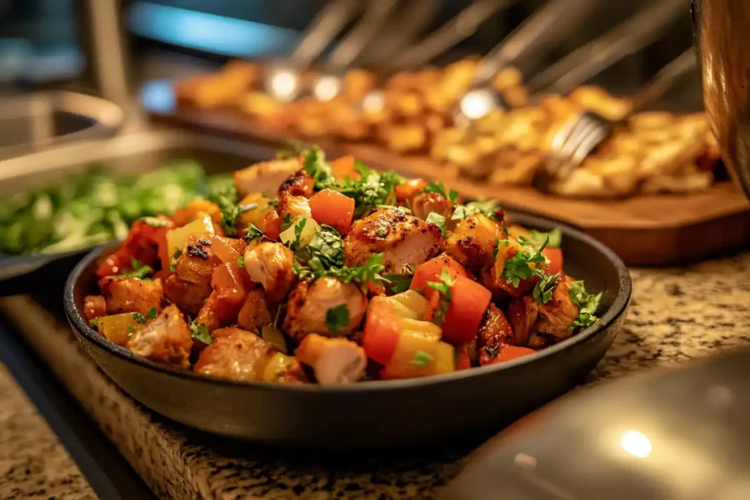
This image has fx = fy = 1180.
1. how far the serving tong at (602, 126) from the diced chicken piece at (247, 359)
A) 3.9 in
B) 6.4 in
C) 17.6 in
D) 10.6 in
C
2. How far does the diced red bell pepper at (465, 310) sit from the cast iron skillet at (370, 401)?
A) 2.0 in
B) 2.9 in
B
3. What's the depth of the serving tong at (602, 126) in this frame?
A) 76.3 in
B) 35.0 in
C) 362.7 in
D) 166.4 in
B
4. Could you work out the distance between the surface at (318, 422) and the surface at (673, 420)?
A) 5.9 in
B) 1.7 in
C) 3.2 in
A
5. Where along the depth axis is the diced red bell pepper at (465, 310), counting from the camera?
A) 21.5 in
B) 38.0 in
A
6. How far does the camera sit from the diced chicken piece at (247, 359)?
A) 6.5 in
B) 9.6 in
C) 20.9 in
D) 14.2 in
C
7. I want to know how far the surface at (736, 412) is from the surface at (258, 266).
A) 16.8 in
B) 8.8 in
B
